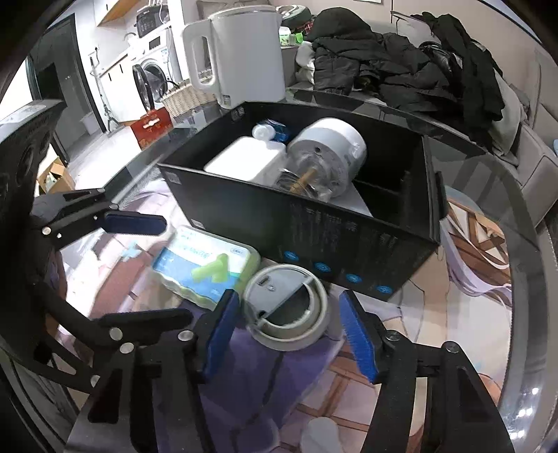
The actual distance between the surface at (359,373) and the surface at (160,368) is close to eleven centimetres.
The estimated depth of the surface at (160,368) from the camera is six centimetres.
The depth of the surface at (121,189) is twenty-four centimetres.
